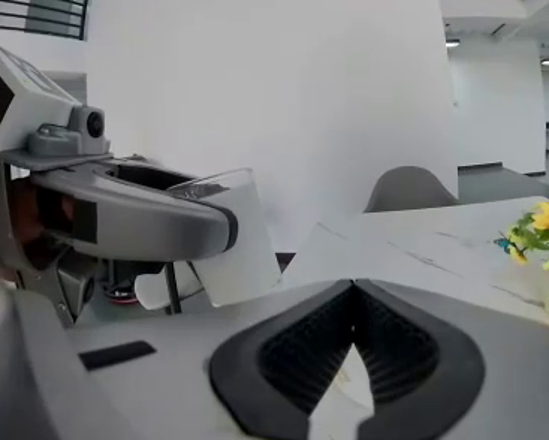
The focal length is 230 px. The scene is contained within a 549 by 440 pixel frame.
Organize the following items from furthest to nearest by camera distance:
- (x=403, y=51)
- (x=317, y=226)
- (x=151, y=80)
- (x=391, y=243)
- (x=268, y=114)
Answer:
1. (x=151, y=80)
2. (x=268, y=114)
3. (x=403, y=51)
4. (x=317, y=226)
5. (x=391, y=243)

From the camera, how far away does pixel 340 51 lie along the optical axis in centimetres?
112.5

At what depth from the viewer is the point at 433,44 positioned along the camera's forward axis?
0.853 m

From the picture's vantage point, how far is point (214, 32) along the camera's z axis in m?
1.437

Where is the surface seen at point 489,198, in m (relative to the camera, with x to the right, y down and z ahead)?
(2.538, -0.148, 1.911)

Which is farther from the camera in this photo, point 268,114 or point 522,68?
point 522,68

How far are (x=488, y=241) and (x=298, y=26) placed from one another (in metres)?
1.608

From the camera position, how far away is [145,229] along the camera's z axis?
0.338ft

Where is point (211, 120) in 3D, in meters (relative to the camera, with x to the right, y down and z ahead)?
(-0.520, -0.743, 1.707)

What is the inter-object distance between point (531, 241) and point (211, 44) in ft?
6.809

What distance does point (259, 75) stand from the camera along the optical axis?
4.632 ft

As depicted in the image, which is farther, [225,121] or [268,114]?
[225,121]

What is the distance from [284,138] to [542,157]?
183.92 inches

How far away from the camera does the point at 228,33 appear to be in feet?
4.583

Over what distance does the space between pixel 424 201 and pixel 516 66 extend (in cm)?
427.1

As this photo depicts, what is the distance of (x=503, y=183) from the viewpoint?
214.9 centimetres

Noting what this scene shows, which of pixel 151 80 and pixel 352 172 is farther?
pixel 151 80

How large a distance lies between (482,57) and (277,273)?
470.6 centimetres

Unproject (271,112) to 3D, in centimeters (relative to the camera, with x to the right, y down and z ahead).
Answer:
(-5.0, -72.3, 147.3)

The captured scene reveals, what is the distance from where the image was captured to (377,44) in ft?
3.302

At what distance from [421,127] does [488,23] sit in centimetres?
276.3

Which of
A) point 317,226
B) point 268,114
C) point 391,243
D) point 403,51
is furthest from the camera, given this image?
point 268,114

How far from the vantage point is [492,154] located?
260.1 cm
